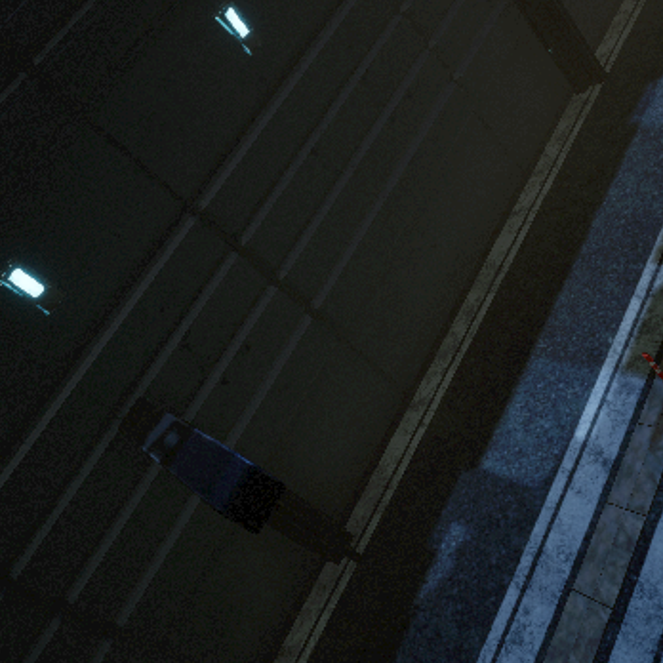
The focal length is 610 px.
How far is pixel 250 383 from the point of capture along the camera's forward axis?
1048 centimetres

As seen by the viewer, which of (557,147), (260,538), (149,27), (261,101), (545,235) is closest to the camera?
(149,27)

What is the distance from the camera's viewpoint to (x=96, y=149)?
28.7 ft

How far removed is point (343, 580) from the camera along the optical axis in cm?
1135

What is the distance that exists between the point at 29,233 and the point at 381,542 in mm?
7793

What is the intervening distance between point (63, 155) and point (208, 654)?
27.9 ft

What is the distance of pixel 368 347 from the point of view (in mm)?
12170

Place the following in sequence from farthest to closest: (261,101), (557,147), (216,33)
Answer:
(557,147)
(261,101)
(216,33)

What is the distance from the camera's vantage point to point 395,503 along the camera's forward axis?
11532 millimetres

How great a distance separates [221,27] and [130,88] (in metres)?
2.01

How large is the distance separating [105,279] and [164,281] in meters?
0.89

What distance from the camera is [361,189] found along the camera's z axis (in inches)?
450

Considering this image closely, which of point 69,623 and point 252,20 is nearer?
point 69,623

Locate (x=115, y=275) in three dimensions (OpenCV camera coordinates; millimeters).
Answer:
(-3355, -894, 9147)

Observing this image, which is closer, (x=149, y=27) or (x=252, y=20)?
(x=149, y=27)

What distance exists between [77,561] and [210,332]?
12.7 feet

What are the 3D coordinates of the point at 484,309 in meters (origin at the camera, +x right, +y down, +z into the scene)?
(3.11, -0.52, 12.80)

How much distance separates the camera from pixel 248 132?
10.3 metres

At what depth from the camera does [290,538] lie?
11.0 meters

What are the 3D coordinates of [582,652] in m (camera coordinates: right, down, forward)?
(3.05, 3.89, 8.23)

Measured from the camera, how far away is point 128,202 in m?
9.14

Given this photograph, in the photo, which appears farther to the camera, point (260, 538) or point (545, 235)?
point (545, 235)

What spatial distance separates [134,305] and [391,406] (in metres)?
5.77
